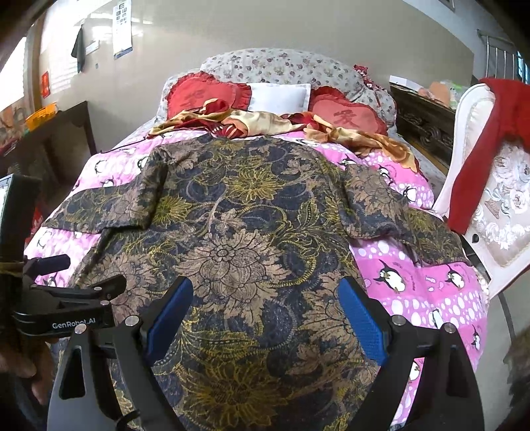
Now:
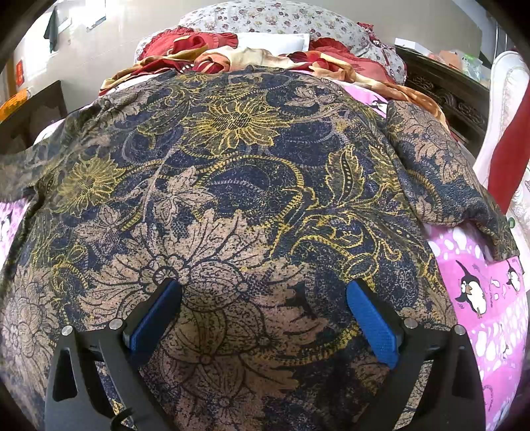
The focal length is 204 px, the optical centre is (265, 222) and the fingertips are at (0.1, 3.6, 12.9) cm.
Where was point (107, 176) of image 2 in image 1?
[179, 206]
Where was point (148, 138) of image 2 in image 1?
[203, 186]
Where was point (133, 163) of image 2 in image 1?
[196, 201]
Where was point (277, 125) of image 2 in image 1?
[275, 187]
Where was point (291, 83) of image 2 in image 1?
[286, 156]
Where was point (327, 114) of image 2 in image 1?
[304, 179]
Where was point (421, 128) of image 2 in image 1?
[361, 182]
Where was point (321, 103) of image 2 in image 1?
[302, 171]
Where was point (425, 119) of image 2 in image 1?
[367, 175]
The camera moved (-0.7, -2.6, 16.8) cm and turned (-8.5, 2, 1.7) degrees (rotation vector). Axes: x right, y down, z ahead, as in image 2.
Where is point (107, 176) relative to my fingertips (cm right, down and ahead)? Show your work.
Same point in image 1: (179, 206)
Lens distortion: too large to triangulate
Estimated depth ≈ 15.0 cm
Right of the camera ≈ -15.3 cm
Down from the camera ≈ -4.5 cm
From the fingertips = (right, down, depth) - fingertips = (-15.3, -4.5, 15.0) - (0.1, 3.6, 12.9) = (-15.4, -8.1, 2.1) cm
Is that point where the fingertips would close? no
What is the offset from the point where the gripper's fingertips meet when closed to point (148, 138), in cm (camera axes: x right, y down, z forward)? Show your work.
Same point in image 1: (203, 186)
Lens distortion: too large to triangulate
Estimated depth ≈ 17.1 cm
Right of the camera ≈ -12.0 cm
Down from the camera ≈ -8.6 cm
From the fingertips = (right, down, depth) - fingertips = (-12.0, -8.6, 17.1) - (0.1, 3.6, 12.9) = (-12.1, -12.2, 4.2) cm
Is that point where the fingertips would close? no
